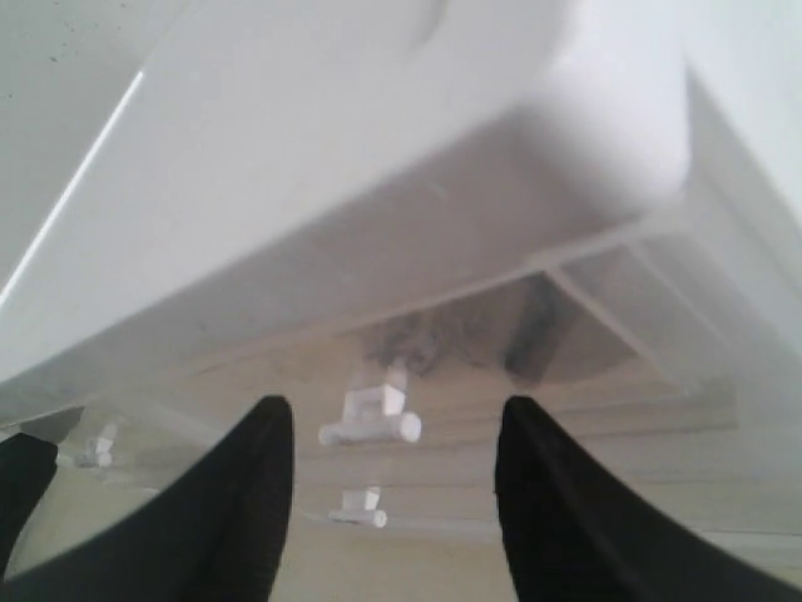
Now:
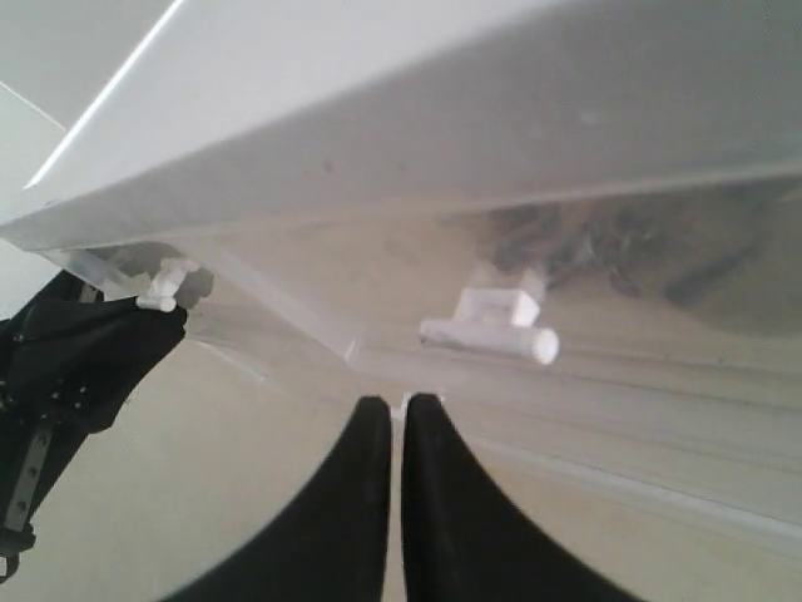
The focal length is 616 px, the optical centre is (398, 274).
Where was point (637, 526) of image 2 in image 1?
hidden
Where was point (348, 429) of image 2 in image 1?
on the gripper
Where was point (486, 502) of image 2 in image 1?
on the gripper
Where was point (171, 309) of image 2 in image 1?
[113, 460]
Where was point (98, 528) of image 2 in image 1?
out of view
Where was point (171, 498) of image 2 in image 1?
out of view
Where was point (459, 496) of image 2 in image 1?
on the gripper
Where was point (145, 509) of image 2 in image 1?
out of view
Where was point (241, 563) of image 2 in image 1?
on the gripper
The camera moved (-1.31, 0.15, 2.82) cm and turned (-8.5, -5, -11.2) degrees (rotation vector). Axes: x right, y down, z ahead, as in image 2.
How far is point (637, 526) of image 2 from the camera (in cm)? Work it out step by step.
Same point in image 1: hidden, so can't triangulate
Depth ~ 25.0 cm
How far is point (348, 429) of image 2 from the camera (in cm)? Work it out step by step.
Same point in image 1: it moves with the camera, so can't triangulate
Depth ~ 10.1 cm
